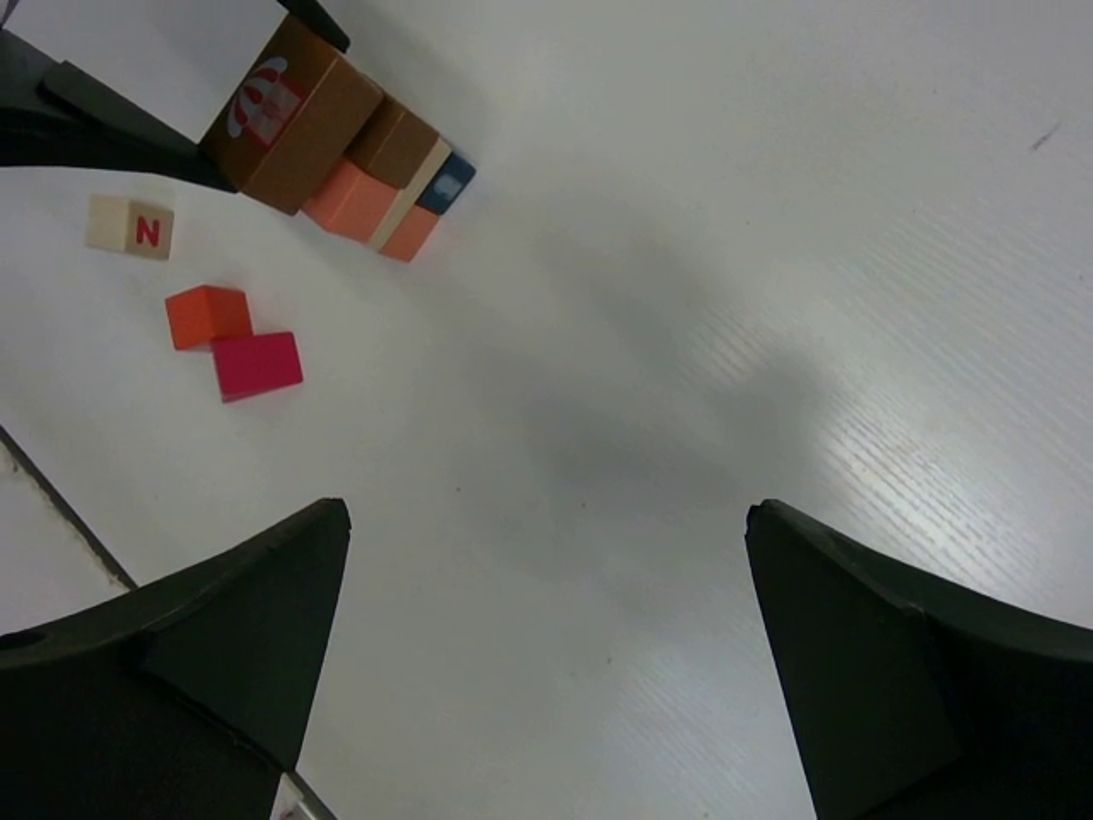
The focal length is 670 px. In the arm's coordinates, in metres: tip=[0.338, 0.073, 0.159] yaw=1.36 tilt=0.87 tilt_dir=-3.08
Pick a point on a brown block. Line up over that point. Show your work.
Brown block: pixel (298, 110)
Going straight down, the gripper lands at: (661, 454)
Offset right in the picture ≈ -0.109 m
Offset up in the picture ≈ 0.127 m
Picture right, in the arm's axes = (cos(yaw), sin(yaw)) = (cos(1.36), sin(1.36)) = (0.209, 0.978)
Picture up, in the arm's axes = (-sin(yaw), cos(yaw)) = (-0.978, 0.209)
Move = offset right × picture right + offset up × picture up = -0.109 × (0.209, 0.978) + 0.127 × (-0.978, 0.209) = (-0.147, -0.080) m
Goal = tip + move = (0.338, 0.073) + (-0.147, -0.080) = (0.191, -0.007) m
Distance to move = √((-0.147)² + (-0.080)²) = 0.167 m
Lined up before moving (within 0.02 m)? 0.167 ≥ 0.02, so no
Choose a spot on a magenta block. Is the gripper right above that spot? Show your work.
Magenta block: pixel (257, 366)
Going straight down, the gripper lands at: (661, 454)
Offset right in the picture ≈ -0.215 m
Offset up in the picture ≈ 0.045 m
Picture right, in the arm's axes = (cos(yaw), sin(yaw)) = (cos(1.36), sin(1.36)) = (0.209, 0.978)
Picture up, in the arm's axes = (-sin(yaw), cos(yaw)) = (-0.978, 0.209)
Move = offset right × picture right + offset up × picture up = -0.215 × (0.209, 0.978) + 0.045 × (-0.978, 0.209) = (-0.089, -0.201) m
Goal = tip + move = (0.338, 0.073) + (-0.089, -0.201) = (0.249, -0.128) m
Distance to move = √((-0.089)² + (-0.201)²) = 0.220 m
Lined up (within 0.02 m)? 0.220 ≥ 0.02, so no
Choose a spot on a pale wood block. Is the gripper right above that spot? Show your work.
Pale wood block: pixel (123, 226)
Going straight down, the gripper lands at: (661, 454)
Offset right in the picture ≈ -0.292 m
Offset up in the picture ≈ 0.124 m
Picture right, in the arm's axes = (cos(yaw), sin(yaw)) = (cos(1.36), sin(1.36)) = (0.209, 0.978)
Picture up, in the arm's axes = (-sin(yaw), cos(yaw)) = (-0.978, 0.209)
Move = offset right × picture right + offset up × picture up = -0.292 × (0.209, 0.978) + 0.124 × (-0.978, 0.209) = (-0.182, -0.260) m
Goal = tip + move = (0.338, 0.073) + (-0.182, -0.260) = (0.156, -0.187) m
Distance to move = √((-0.182)² + (-0.260)²) = 0.317 m
Lined up (within 0.02 m)? 0.317 ≥ 0.02, so no
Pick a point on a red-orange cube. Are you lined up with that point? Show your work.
Red-orange cube: pixel (202, 315)
Going straight down, the gripper lands at: (661, 454)
Offset right in the picture ≈ -0.239 m
Offset up in the picture ≈ 0.072 m
Picture right, in the arm's axes = (cos(yaw), sin(yaw)) = (cos(1.36), sin(1.36)) = (0.209, 0.978)
Picture up, in the arm's axes = (-sin(yaw), cos(yaw)) = (-0.978, 0.209)
Move = offset right × picture right + offset up × picture up = -0.239 × (0.209, 0.978) + 0.072 × (-0.978, 0.209) = (-0.120, -0.219) m
Goal = tip + move = (0.338, 0.073) + (-0.120, -0.219) = (0.218, -0.146) m
Distance to move = √((-0.120)² + (-0.219)²) = 0.250 m
Lined up (within 0.02 m)? 0.250 ≥ 0.02, so no
